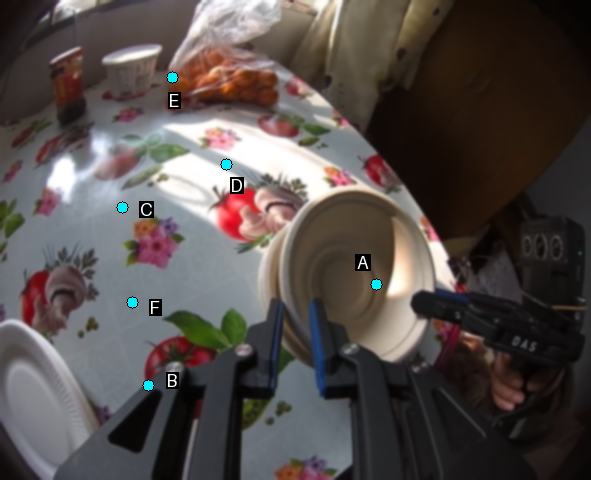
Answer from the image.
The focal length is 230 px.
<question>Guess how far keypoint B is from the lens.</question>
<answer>0.055 m</answer>
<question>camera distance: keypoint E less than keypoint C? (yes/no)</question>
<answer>no</answer>
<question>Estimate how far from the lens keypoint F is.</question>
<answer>0.149 m</answer>
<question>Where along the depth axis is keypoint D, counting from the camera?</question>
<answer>0.252 m</answer>
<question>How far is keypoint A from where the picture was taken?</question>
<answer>0.188 m</answer>
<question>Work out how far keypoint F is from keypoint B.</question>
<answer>0.126 m</answer>
